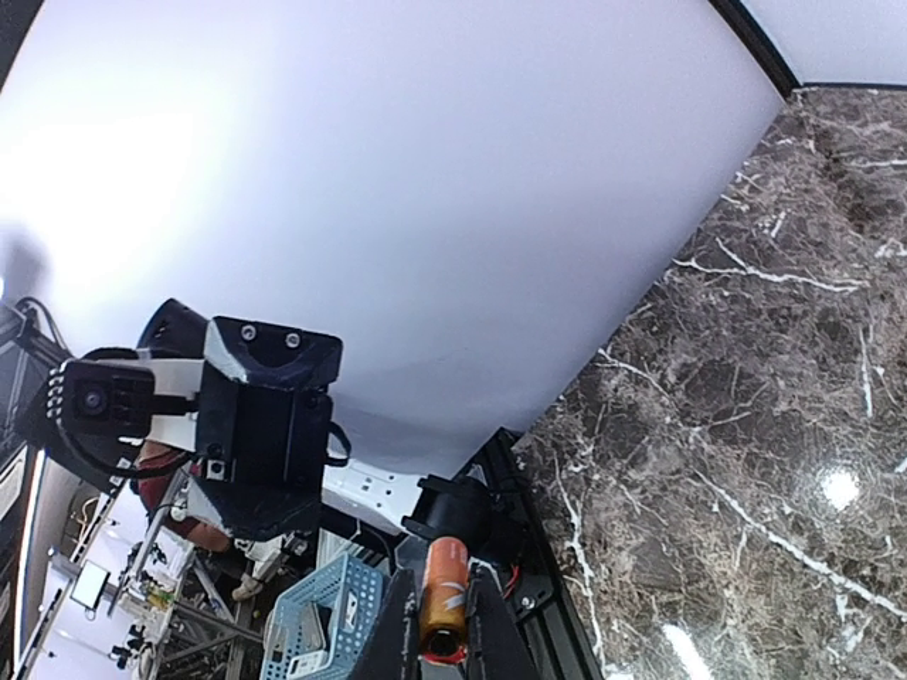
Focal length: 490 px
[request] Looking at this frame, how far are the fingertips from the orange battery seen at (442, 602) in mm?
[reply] ~9 millimetres.
